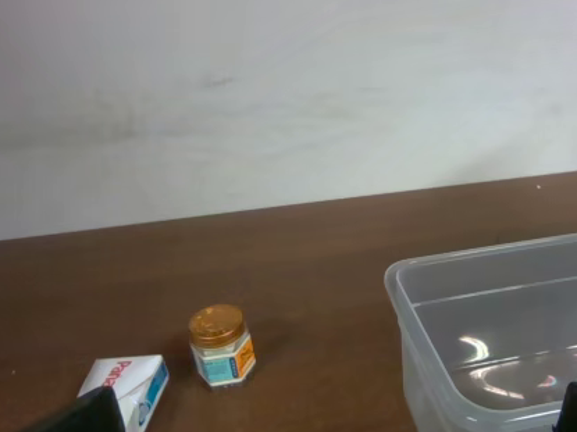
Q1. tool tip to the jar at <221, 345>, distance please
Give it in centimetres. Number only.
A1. 24.1

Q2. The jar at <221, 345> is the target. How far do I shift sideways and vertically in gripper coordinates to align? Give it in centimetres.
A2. left by 8.7 / down by 12.8

